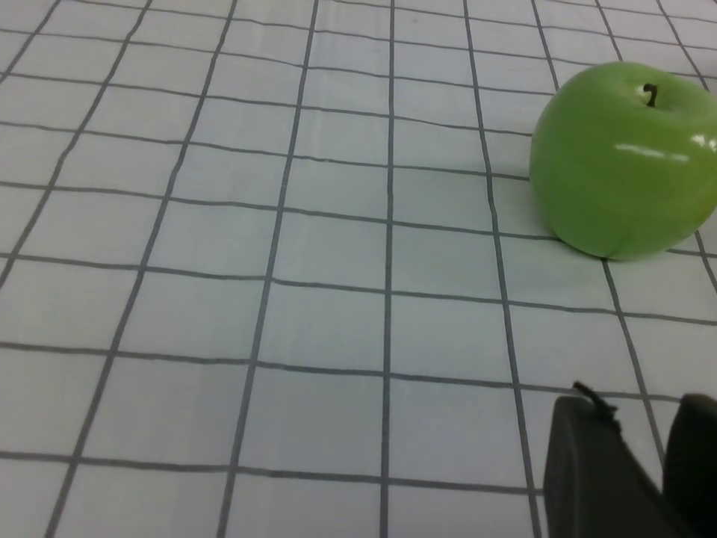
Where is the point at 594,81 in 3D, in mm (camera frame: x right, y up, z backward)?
(97, 77, -276)

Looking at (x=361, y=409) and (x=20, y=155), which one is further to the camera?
(x=20, y=155)

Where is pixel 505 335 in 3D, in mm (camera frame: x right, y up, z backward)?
(60, -27, -272)

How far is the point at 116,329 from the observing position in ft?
0.83

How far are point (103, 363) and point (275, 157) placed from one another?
0.447ft

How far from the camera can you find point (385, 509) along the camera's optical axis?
21.7cm

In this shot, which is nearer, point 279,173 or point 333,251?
point 333,251

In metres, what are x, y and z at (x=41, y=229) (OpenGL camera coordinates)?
(-0.132, 0.017, -0.285)

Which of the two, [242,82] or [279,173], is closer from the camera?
[279,173]

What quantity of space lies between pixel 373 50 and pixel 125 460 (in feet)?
0.95

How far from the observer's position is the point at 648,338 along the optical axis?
0.28 meters

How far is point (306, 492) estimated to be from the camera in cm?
21.8

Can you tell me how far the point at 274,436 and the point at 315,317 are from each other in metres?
0.05

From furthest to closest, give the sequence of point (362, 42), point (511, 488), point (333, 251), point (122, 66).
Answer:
point (362, 42)
point (122, 66)
point (333, 251)
point (511, 488)

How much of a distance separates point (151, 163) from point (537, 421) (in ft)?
0.68

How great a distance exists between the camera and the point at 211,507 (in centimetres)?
21.1

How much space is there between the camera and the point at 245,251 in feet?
0.94

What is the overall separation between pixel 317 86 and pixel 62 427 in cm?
23.2

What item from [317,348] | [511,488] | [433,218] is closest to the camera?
[511,488]

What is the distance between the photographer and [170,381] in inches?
9.48

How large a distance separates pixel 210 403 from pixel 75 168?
0.14m

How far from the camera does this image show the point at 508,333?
10.73 inches

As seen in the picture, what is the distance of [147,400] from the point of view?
23.5cm
